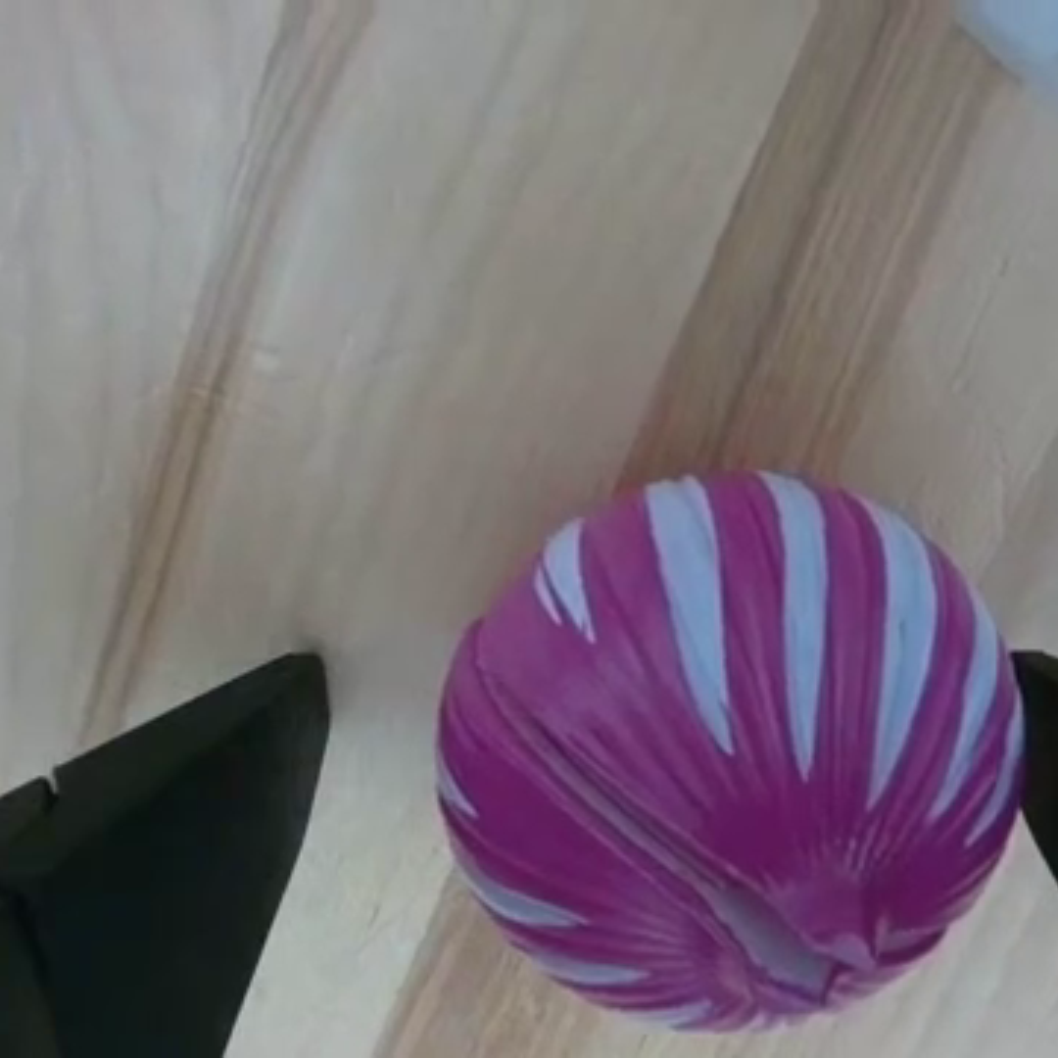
the striped ball breadth:
0.048 m.
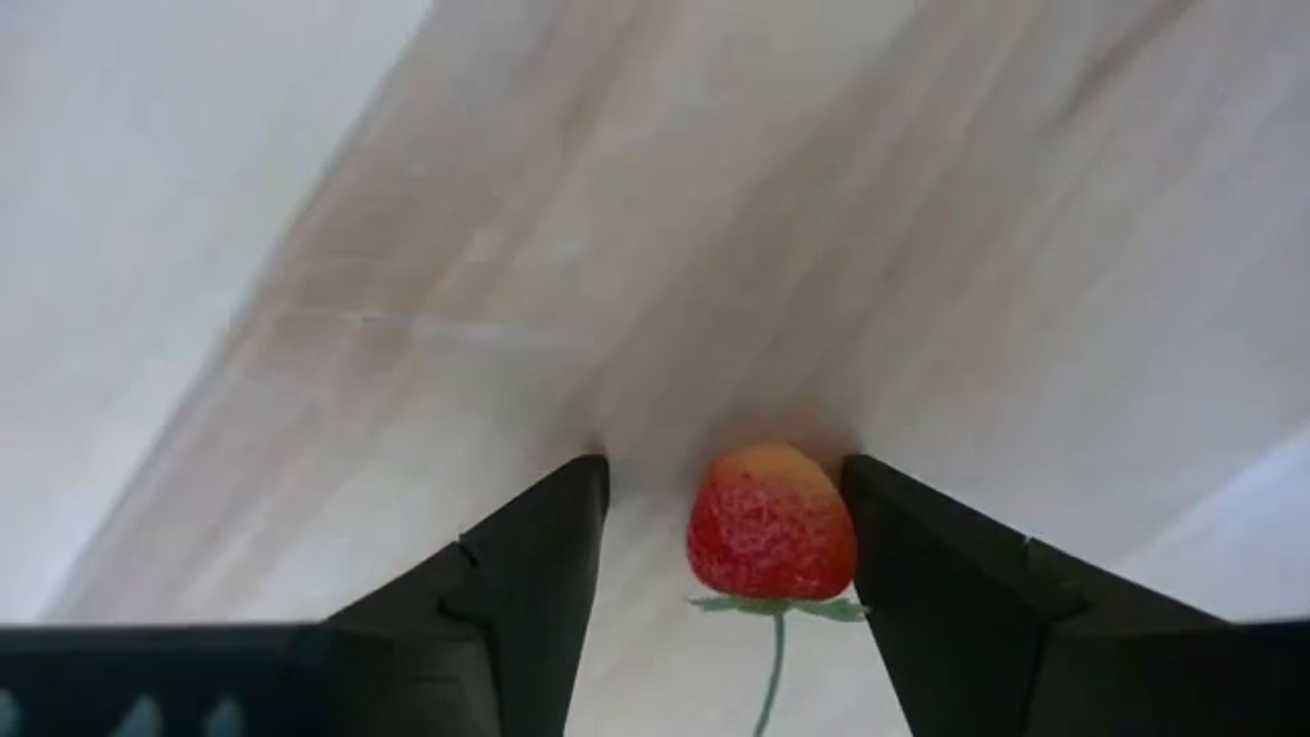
the strawberry breadth:
0.023 m.
